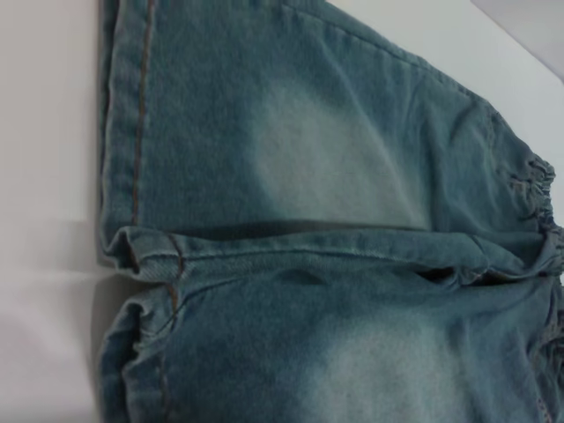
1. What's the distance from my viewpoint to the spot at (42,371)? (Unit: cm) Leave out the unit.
17.6
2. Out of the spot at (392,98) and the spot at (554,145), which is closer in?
spot at (392,98)
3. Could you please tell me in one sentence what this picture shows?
The picture shows a blue denim garment with faded patches lying on a white surface.
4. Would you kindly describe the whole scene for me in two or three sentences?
A blue denim garment is spread out on a plain white surface, with a raised fold running across its middle. It has two paler, faded patches, brown stitching near the left edge and gathered fabric at the right.
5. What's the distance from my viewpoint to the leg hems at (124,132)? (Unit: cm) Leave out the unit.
21.8
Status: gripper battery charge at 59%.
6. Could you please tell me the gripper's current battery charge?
The gripper's battery charge is 59%.
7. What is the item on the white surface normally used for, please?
Wearing as clothing.
